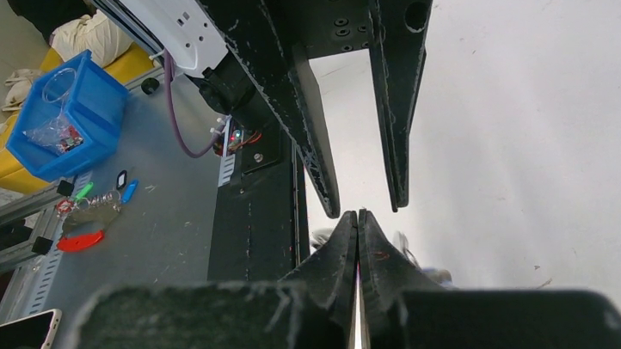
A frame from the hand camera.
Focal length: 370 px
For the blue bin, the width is 24.8 centimetres.
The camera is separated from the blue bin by 77.2 centimetres.
